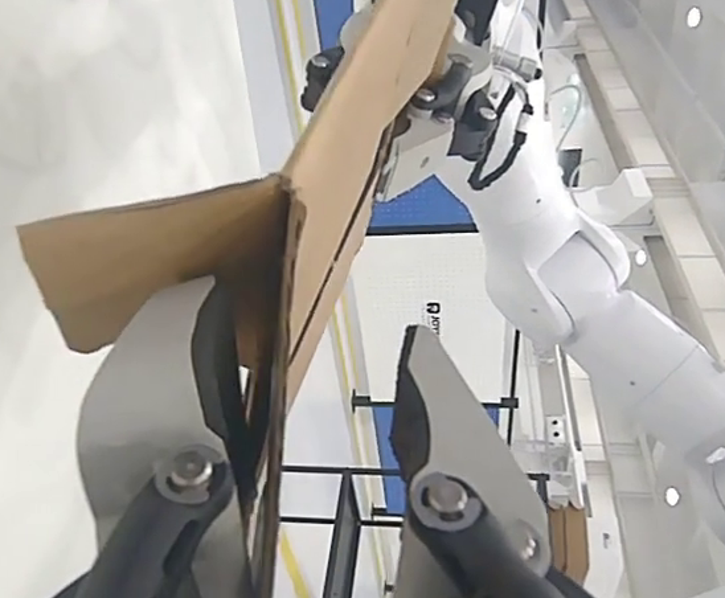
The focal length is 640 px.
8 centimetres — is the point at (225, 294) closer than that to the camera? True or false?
False.
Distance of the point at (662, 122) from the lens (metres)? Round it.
6.21 metres.
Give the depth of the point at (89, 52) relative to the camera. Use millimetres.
342 millimetres.
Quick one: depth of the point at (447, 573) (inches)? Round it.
3 inches.
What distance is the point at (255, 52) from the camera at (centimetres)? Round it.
258 centimetres.
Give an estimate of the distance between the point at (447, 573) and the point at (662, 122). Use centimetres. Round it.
696 centimetres.
